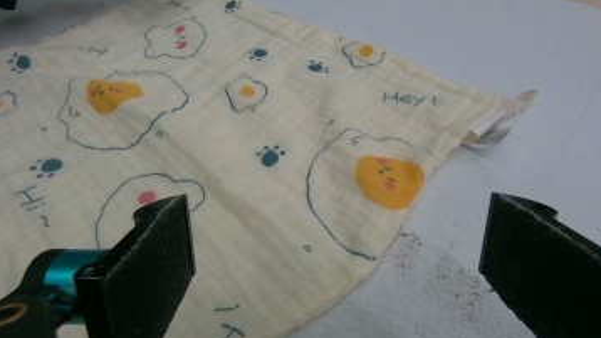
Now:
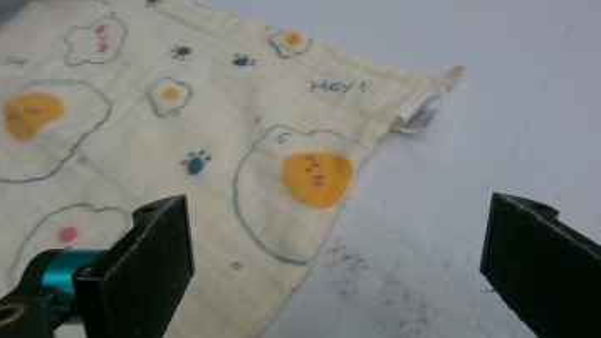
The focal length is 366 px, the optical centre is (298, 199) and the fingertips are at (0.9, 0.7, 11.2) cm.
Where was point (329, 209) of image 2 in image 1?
[400, 211]
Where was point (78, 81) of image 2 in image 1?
[157, 72]
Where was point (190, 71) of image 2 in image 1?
[266, 72]
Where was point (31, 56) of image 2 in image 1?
[112, 47]
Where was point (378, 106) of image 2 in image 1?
[449, 121]
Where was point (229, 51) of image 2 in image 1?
[303, 57]
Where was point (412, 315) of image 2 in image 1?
[466, 289]
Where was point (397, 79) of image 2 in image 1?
[468, 97]
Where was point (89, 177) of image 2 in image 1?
[167, 152]
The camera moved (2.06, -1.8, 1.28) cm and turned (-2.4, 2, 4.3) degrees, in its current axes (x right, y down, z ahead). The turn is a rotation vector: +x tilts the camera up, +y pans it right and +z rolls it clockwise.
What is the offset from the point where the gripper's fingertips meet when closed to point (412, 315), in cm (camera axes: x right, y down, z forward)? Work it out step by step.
In image 1: (466, 289)
Lens distortion: small
Corrected for the turn = (466, 289) rotated by (2.4, -2, -4.3) degrees = (455, 260)
Shift in y = 260 − 315 = -55 px
Pixels from centre = 260 − 199 = 61 px
Depth = (focal length × move down − pixels from centre × move ahead) ÷ shift = (366 × (-1.8) − 61 × 1.28) ÷ (-55) = (-658.8 − 78.08) ÷ (-55) = -736.88 ÷ (-55) = 13.4 cm
Right of the camera = (x − centre x) × depth ÷ focal length = (412 − 298) × 13.4 ÷ 366 = 4.2 cm
Down from the camera = (y − centre y) × depth ÷ focal length = (315 − 199) × 13.4 ÷ 366 = 4.2 cm
From the fingertips = (right, down, depth) − fingertips = (4.2, 4.2, 13.4) − (0.9, 0.7, 11.2) = (3.3, 3.5, 2.2) cm
Is that point where the fingertips would close? no
